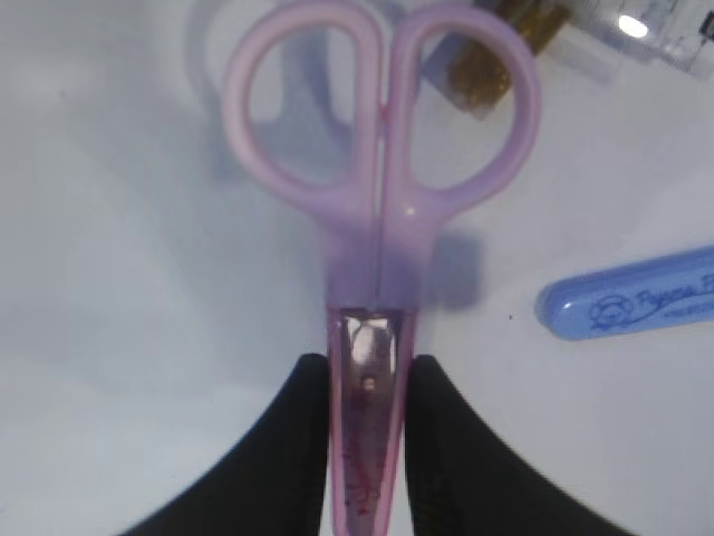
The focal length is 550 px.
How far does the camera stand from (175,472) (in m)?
0.159

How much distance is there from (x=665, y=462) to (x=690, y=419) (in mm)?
16

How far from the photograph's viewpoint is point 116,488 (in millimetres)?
159

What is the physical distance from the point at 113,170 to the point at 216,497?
0.300ft

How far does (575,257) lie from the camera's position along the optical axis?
0.147 metres

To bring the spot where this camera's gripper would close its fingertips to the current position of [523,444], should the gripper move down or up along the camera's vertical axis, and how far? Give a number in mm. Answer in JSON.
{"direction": "down", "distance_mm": 22}

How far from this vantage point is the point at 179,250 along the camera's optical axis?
0.459ft

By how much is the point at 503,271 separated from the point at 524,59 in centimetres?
5.4

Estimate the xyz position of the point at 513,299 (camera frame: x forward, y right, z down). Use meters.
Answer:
(0.149, 0.042, 0.014)

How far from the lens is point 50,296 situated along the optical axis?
5.57 inches

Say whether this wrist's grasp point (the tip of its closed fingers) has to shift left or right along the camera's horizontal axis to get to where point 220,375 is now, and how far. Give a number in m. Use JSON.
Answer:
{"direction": "left", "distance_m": 0.040}

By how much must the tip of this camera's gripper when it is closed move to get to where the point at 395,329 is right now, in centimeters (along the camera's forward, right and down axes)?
(-1.4, 0.5, -2.0)

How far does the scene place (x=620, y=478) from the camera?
0.554 feet

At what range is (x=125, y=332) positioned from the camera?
145 mm

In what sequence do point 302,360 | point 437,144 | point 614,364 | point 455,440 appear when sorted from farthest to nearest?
1. point 614,364
2. point 437,144
3. point 302,360
4. point 455,440

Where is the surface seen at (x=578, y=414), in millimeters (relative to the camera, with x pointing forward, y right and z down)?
(161, 64, 48)

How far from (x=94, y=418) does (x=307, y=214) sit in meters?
0.082

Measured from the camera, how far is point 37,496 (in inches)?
6.21

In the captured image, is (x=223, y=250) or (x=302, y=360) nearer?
(x=302, y=360)

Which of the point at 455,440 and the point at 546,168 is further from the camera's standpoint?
the point at 546,168

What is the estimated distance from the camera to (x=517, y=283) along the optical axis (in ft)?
0.485

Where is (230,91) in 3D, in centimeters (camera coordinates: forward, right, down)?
(12.9, -3.0, -3.7)

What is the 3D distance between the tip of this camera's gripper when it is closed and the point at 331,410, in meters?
0.012

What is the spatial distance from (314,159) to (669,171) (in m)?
0.091

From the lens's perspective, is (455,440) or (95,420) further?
(95,420)

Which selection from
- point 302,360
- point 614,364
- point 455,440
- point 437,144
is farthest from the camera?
point 614,364

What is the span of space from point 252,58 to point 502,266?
8.2cm
